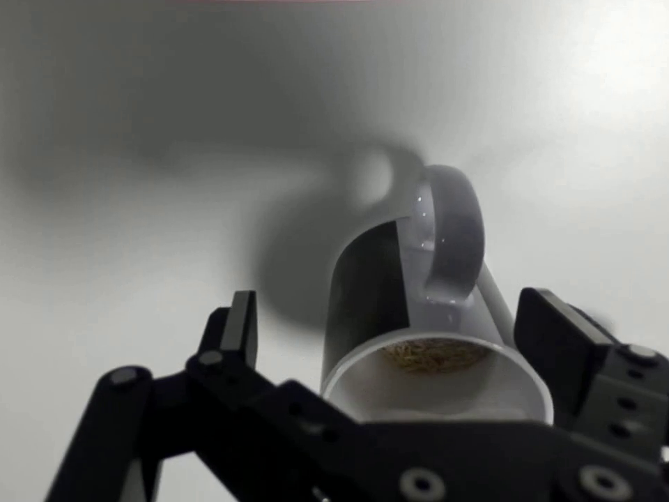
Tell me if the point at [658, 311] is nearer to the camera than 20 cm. nope
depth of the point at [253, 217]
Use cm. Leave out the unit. 26.4
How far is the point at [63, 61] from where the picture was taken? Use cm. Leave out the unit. 22.8
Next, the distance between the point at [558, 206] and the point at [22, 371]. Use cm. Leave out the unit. 36.7
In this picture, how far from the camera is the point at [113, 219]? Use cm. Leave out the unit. 26.8
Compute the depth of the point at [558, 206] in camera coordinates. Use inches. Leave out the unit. 10.0
